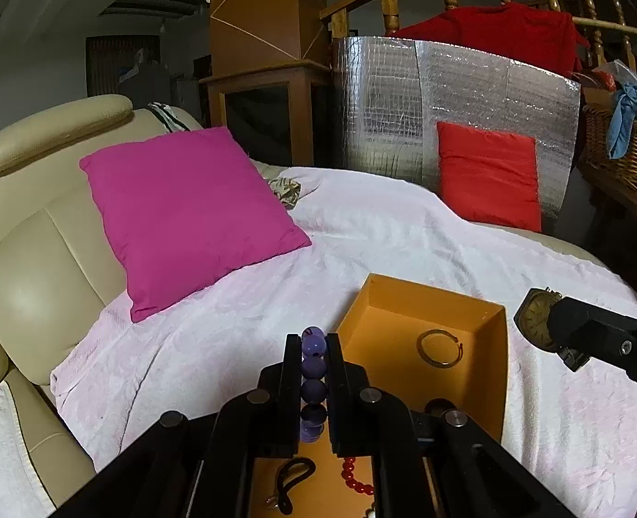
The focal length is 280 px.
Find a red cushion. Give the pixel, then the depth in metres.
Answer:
(488, 175), 0.799 metres

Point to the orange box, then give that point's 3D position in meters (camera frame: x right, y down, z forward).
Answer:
(488, 367), at (0.212, 0.130, 0.281)

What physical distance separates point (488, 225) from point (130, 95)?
180.85 inches

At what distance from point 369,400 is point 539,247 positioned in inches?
30.18

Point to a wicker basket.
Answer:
(632, 157)

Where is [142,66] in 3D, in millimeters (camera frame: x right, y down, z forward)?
(-2550, -2902, 2795)

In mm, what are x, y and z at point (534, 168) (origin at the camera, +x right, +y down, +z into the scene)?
(808, -347, 778)

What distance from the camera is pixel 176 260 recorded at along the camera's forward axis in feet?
1.42

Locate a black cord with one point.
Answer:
[292,481]

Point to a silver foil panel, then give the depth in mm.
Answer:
(445, 107), 878 mm

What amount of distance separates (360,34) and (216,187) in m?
0.96

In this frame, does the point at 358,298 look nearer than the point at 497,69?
Yes

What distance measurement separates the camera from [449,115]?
0.89 m

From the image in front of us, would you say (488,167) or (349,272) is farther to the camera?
(488,167)

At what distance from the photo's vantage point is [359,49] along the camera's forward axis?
0.85 meters

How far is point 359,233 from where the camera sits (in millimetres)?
662

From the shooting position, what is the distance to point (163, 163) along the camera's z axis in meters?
0.47

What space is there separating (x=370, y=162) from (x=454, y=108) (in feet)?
1.39

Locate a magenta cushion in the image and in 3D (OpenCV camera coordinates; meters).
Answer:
(189,212), at (-0.231, -0.085, 0.463)

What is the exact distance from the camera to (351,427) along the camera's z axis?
0.222ft

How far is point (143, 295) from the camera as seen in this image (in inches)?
15.95

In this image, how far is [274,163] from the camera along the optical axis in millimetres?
1020

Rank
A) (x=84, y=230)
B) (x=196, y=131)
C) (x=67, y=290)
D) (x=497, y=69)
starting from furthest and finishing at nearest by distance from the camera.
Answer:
(x=497, y=69) > (x=196, y=131) > (x=84, y=230) > (x=67, y=290)
